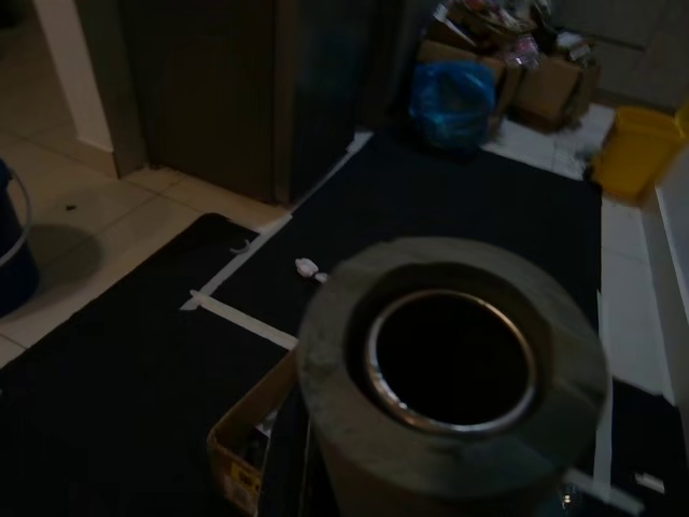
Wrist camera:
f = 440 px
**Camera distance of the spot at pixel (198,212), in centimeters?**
110.9 centimeters from the camera.

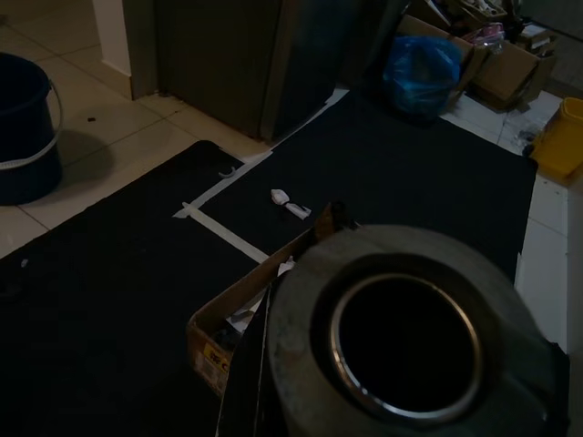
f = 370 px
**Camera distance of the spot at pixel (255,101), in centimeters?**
108.3 centimeters from the camera.

